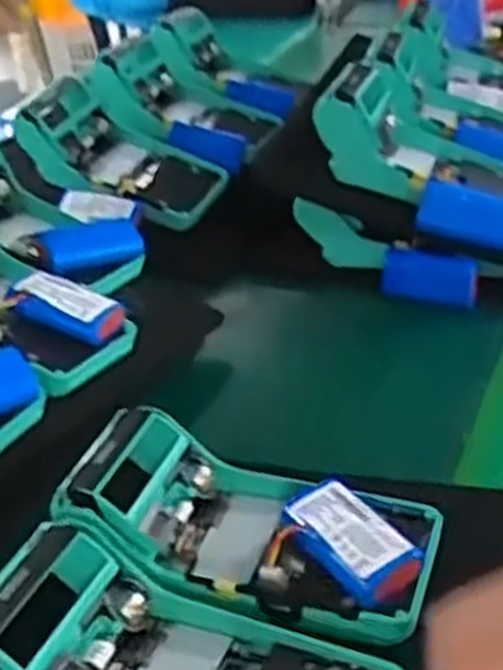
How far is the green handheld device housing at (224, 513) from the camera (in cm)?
41.9
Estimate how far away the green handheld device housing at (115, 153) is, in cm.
75.2
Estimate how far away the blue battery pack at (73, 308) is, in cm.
54.0
